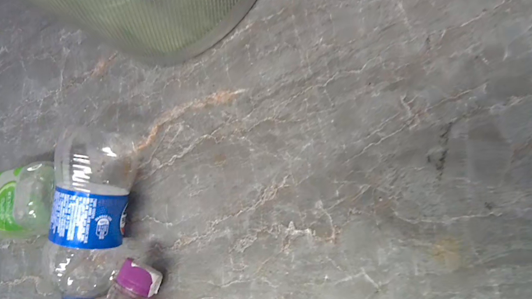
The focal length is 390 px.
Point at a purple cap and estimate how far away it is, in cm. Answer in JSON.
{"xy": [138, 278], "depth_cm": 30.0}
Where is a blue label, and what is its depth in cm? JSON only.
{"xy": [87, 215], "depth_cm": 30.6}
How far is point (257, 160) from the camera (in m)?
0.306
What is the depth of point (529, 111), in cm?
22.9
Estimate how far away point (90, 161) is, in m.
0.305
